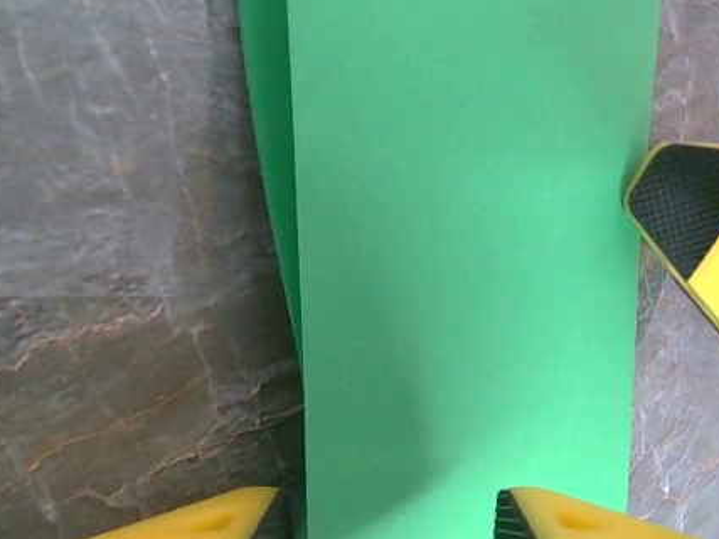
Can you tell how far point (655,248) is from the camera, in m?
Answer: 0.133 metres
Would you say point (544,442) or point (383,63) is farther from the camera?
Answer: Point (544,442)
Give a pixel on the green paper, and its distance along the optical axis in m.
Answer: (460,236), 0.106 metres
